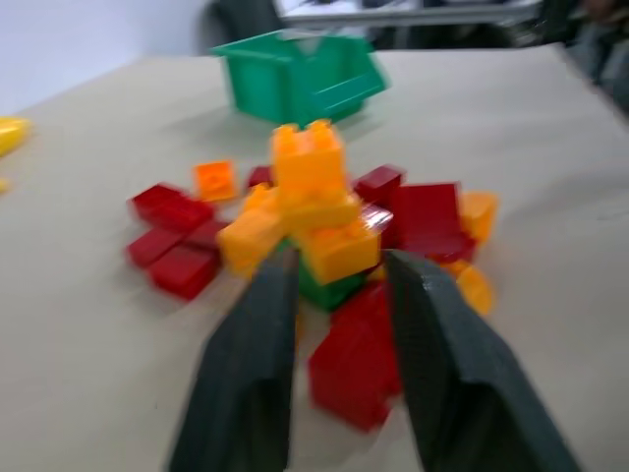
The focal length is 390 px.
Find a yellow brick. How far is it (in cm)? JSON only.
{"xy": [337, 253], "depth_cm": 18.0}
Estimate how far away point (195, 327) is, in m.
0.215
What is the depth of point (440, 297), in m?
0.070
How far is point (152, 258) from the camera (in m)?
0.244
